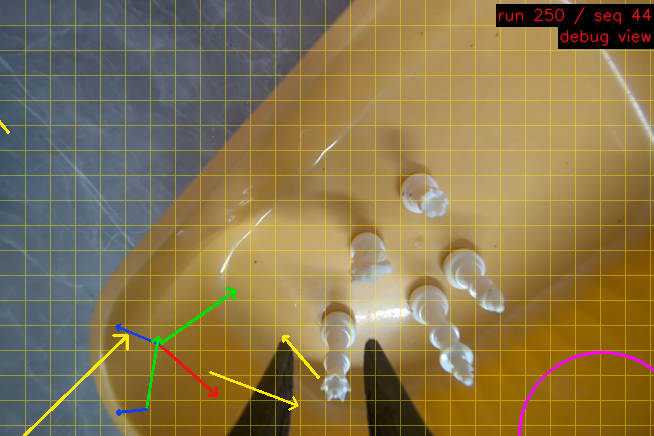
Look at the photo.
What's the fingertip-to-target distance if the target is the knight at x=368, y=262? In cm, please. 4.1
